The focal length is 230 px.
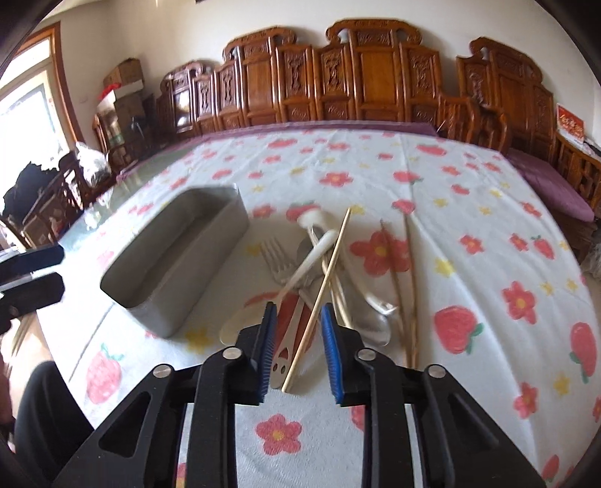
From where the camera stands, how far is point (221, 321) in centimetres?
21.1

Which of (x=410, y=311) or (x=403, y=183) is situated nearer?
(x=410, y=311)

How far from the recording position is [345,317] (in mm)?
186

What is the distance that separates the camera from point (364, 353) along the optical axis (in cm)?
7.6

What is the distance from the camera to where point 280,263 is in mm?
257

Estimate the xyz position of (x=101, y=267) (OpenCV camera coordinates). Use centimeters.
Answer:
(-36.8, 2.5, 31.5)

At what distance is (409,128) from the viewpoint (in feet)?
2.906

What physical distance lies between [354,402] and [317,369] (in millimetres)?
112

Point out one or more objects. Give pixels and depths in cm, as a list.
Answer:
- red-patterned handle [290,336]: 19.0 cm
- chopstick [319,297]: 20.0 cm

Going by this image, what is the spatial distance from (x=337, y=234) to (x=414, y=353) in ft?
0.456

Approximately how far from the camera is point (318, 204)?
33.0 centimetres

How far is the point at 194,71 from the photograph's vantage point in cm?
116.8

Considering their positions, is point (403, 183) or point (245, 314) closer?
point (245, 314)

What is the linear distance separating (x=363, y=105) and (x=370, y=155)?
847mm

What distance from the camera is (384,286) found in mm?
213

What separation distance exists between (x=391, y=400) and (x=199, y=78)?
1898mm

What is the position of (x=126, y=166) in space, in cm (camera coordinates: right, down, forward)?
(-134.8, -68.4, 134.2)

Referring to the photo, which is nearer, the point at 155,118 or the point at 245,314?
the point at 245,314
